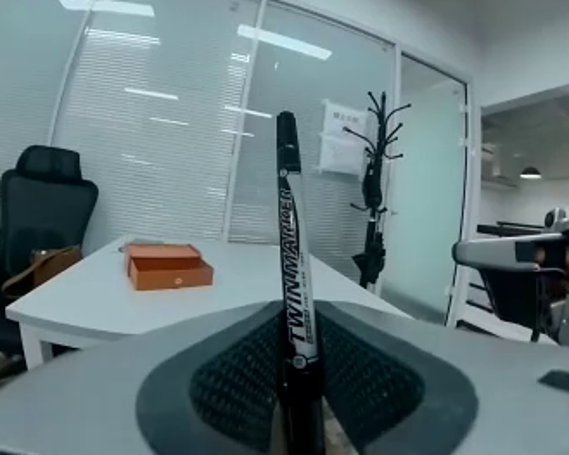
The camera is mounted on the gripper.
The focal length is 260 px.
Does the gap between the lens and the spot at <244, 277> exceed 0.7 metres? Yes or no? Yes.
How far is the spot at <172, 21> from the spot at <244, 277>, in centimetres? 154.4
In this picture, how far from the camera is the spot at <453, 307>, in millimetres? 2189
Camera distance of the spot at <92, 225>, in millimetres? 1330
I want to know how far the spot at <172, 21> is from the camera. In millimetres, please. 1229
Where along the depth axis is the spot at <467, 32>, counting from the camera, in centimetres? 184.0
